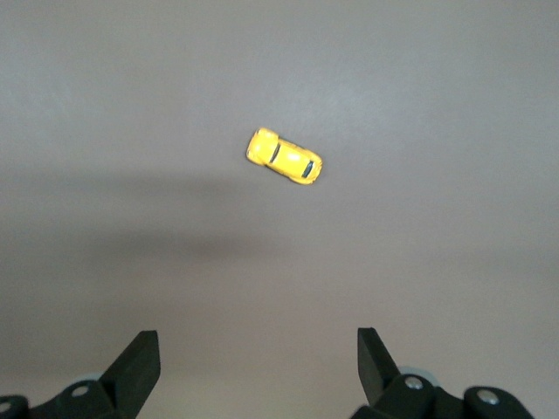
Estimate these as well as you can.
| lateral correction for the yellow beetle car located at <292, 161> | right |
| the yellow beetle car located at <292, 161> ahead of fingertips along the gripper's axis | 29.9 centimetres |
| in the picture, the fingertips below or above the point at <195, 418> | above |
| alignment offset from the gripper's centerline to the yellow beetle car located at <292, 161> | right by 2.8 centimetres, up by 9.2 centimetres |
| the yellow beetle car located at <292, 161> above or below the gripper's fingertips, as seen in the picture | above |
